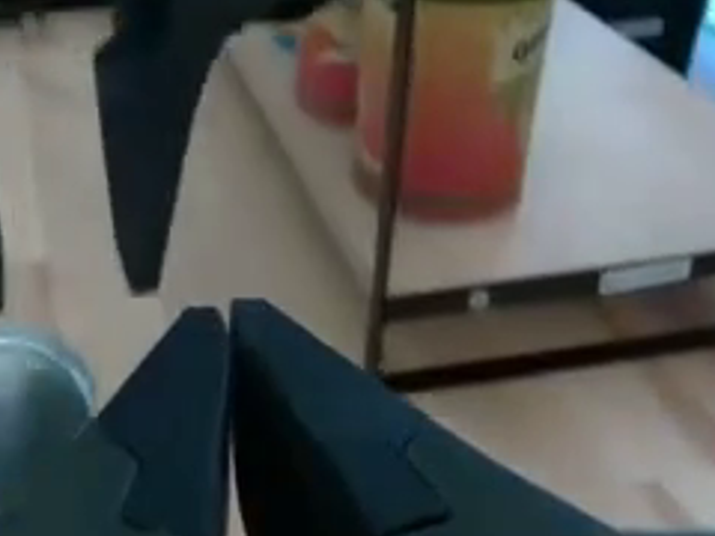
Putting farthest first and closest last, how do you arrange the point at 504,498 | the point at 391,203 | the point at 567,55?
the point at 567,55
the point at 391,203
the point at 504,498

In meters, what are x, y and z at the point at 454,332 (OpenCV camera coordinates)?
(0.033, 0.023, 0.380)

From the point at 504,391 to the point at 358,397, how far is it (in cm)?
30.1

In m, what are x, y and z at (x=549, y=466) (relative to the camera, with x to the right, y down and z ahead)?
(0.060, 0.065, 0.351)

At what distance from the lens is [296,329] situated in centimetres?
10.0

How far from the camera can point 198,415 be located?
77mm

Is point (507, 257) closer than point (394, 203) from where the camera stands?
No

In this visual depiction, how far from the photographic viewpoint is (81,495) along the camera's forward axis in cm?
6.2

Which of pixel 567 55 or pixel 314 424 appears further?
pixel 567 55

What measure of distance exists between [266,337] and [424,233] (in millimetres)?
280

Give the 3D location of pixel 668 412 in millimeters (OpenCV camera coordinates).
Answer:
(105, 49, 379)

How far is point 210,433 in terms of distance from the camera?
74 mm

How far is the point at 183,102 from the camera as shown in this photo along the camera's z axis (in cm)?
22.3

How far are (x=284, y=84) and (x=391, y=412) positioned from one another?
0.403 meters

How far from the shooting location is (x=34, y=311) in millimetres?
388

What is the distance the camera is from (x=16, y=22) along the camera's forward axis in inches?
24.66

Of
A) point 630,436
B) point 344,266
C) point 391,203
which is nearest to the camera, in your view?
point 391,203

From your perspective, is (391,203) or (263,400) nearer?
(263,400)

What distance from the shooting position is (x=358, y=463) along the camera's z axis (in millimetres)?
72

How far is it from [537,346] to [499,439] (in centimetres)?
5.3

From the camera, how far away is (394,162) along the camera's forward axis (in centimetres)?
31.5

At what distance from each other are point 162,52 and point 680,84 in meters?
0.334

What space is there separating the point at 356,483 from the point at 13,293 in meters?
0.358
